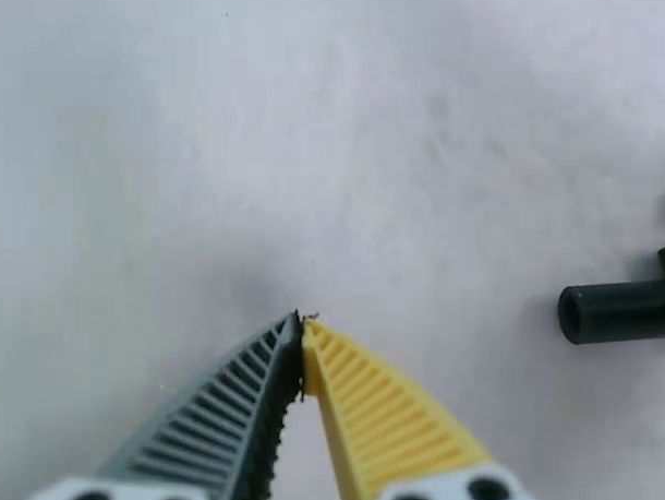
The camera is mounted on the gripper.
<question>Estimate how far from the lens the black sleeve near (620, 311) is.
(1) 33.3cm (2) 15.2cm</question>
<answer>2</answer>
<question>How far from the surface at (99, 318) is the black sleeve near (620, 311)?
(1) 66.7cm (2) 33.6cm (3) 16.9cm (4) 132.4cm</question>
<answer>3</answer>
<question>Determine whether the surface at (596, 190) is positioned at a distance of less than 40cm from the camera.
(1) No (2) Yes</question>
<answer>2</answer>
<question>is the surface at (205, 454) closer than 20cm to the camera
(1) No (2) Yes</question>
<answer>2</answer>
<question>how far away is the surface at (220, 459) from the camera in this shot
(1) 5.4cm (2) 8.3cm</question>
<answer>2</answer>
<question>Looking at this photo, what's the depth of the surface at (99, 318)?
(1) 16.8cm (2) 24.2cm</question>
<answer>1</answer>
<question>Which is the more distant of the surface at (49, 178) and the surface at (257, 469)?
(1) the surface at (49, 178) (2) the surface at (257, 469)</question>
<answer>1</answer>
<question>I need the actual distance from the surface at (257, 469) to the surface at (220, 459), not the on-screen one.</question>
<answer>0.8cm</answer>
